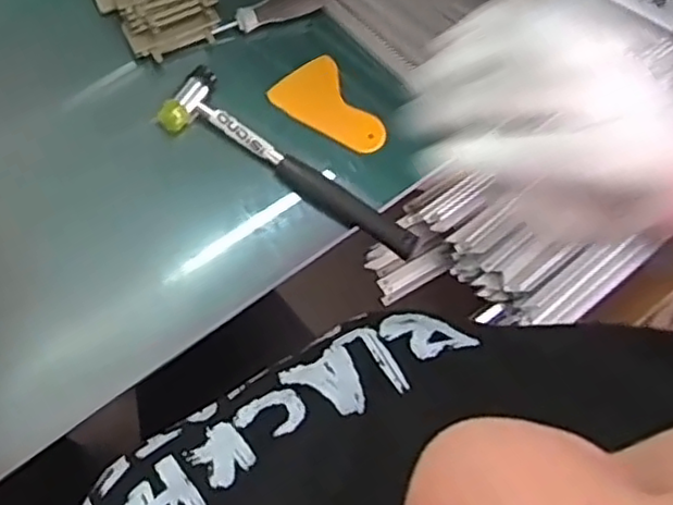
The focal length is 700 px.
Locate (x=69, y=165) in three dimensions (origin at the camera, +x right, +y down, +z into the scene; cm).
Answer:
(-29.4, -9.4, 72.4)

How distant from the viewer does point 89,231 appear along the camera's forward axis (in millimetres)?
740

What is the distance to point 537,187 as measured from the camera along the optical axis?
0.292 m

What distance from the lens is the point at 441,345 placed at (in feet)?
1.089

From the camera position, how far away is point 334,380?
32.5 centimetres

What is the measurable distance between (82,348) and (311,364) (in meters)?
0.479

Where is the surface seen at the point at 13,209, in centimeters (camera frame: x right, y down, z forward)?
(-34.9, -4.5, 70.6)

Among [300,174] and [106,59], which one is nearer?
[300,174]

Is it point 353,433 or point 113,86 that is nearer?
point 353,433

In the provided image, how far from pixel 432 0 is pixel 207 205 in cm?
33.0

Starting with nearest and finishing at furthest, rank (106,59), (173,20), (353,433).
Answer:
1. (353,433)
2. (173,20)
3. (106,59)

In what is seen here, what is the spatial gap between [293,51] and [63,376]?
0.429m

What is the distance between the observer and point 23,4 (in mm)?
658

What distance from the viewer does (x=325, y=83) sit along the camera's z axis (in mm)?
632

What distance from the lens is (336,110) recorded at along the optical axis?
2.067 ft

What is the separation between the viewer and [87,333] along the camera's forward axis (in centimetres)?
74.0

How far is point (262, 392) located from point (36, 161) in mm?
500

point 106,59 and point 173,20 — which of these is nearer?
point 173,20

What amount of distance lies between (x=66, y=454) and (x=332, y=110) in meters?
0.546

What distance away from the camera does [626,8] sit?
1.474 ft

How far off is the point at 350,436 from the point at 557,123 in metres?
0.149

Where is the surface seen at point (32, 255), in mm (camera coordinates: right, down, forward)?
(-331, 4, 718)

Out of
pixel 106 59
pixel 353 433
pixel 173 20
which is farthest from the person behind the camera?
pixel 106 59
